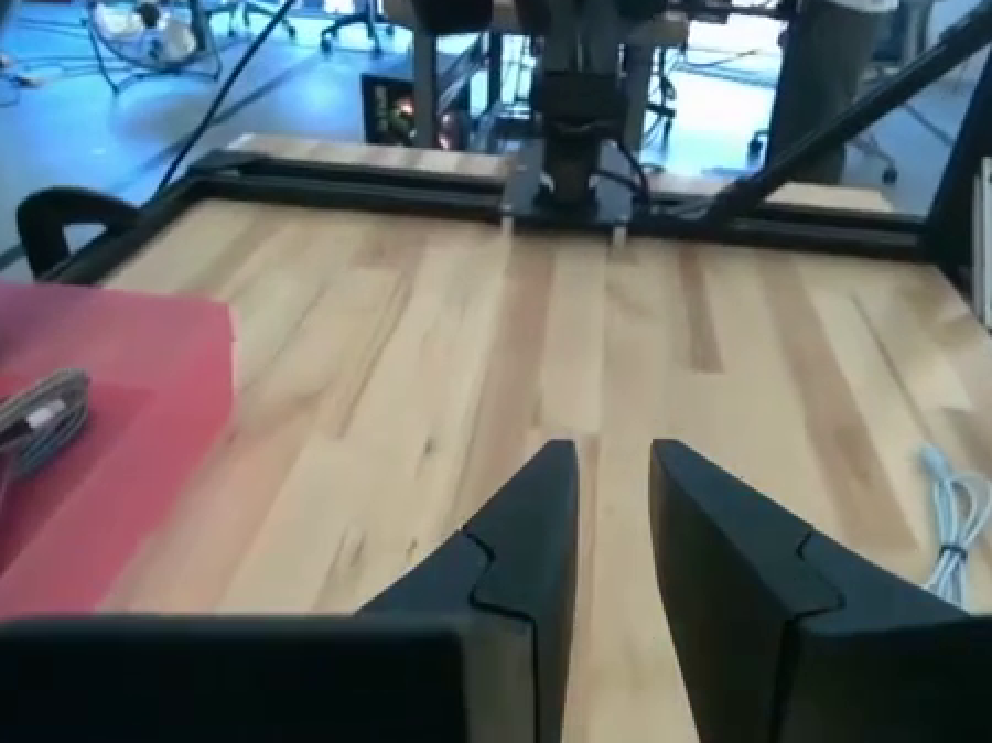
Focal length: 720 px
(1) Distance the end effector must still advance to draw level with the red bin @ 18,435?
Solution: 9.1 inches in the pointing direction.
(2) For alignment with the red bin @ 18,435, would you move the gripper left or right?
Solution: Left.
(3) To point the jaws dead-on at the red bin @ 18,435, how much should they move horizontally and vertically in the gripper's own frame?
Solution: It's 11.2 inches left and 4.3 inches down.
